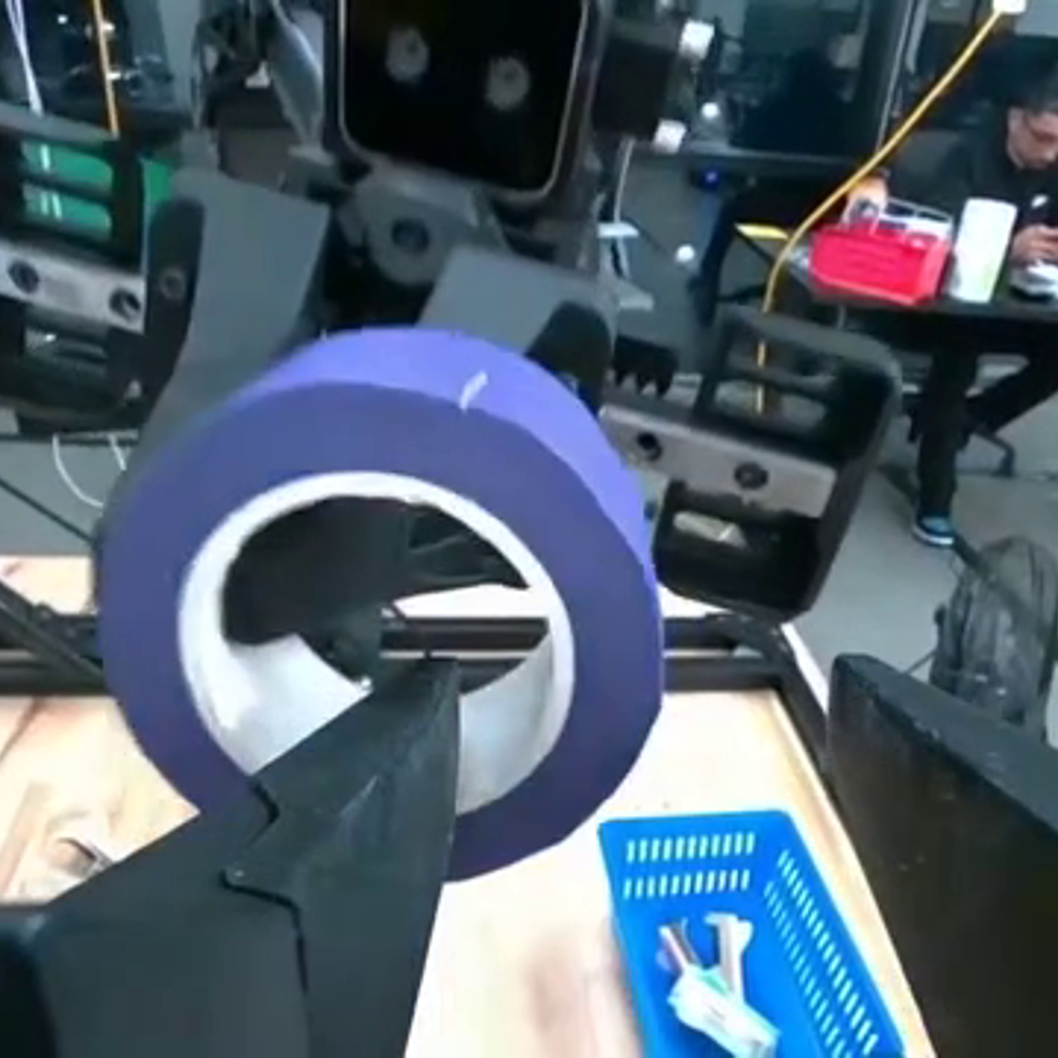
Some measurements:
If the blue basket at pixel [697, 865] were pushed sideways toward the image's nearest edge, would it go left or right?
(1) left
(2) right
(2) right
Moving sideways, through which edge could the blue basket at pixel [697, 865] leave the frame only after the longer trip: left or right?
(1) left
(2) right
(1) left
